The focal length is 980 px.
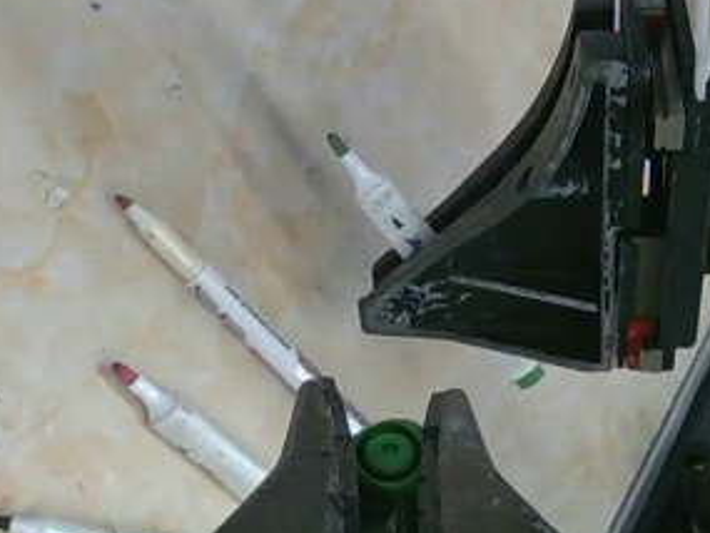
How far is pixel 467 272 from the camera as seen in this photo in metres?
0.290

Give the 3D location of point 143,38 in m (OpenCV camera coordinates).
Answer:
(-0.067, -0.072, 0.314)

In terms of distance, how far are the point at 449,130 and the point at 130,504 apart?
213mm

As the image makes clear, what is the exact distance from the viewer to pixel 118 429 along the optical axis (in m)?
0.282

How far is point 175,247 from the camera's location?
0.300 meters

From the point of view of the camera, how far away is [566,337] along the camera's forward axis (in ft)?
0.962

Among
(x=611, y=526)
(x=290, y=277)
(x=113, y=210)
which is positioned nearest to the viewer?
(x=113, y=210)

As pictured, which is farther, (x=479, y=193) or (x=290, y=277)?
(x=290, y=277)

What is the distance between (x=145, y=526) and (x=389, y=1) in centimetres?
23.4

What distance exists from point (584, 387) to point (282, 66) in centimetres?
21.0

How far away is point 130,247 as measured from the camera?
0.296m

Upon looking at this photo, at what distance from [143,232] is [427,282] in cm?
8.7

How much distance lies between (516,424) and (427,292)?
136 millimetres

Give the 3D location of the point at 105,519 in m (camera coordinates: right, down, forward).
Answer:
(-0.070, 0.071, 0.275)

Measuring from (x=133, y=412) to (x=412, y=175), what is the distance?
0.161 metres

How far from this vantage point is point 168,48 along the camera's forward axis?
1.051ft

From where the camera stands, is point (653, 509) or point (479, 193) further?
point (653, 509)

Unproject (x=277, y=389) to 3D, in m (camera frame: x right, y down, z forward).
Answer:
(-0.026, 0.041, 0.326)

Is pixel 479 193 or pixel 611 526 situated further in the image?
pixel 611 526

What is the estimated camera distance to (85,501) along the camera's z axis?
0.272 metres

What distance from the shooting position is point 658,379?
1.649 feet

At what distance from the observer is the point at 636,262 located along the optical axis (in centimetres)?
26.5

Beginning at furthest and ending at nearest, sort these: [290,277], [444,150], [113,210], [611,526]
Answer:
[611,526], [444,150], [290,277], [113,210]
